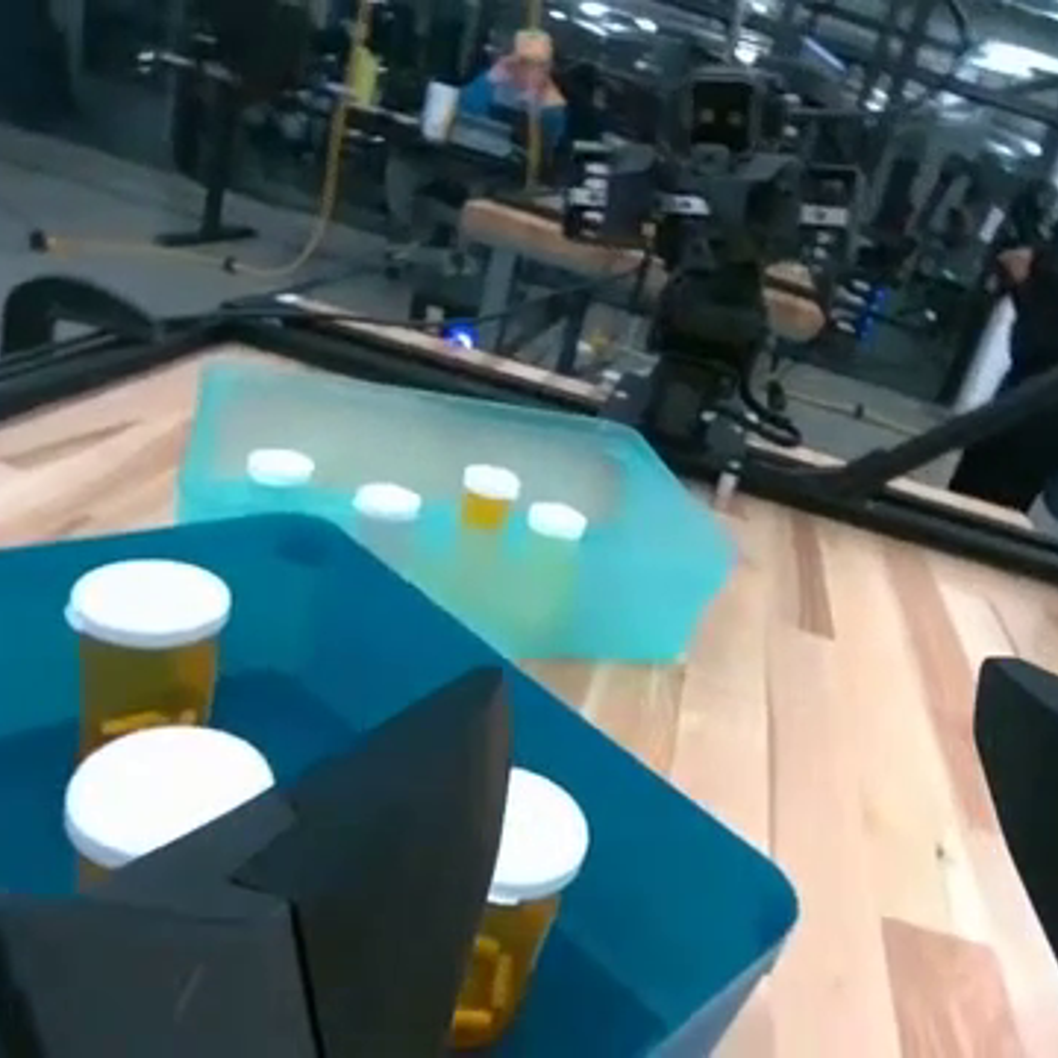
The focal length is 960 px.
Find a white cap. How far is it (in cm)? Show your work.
Location: (168, 777)
Edge pixels: (68, 828), (244, 740)
Apparent size = √((244 − 68)² + (828 − 740)²) = 197 px
True size ≈ 4.6 cm
Distance from the camera = focal length × true size / apparent size = 960 × 4.6 / 197 = 22.4 cm
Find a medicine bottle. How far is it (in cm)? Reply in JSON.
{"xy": [151, 603], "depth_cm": 30.1}
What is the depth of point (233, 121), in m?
4.63
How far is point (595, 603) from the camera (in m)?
0.46
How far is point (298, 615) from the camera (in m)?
0.39
